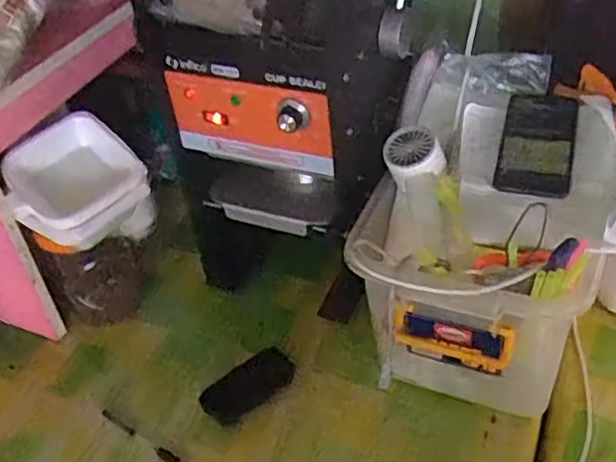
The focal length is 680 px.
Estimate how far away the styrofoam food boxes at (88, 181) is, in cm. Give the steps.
Edge pixels: (3, 180), (149, 180)
Real size ≈ 16.5 cm
Size in the image = 149 - 3 = 146 px
Depth = focal length × real size / size in the image = 680 × 16.5 / 146 = 76.8 cm
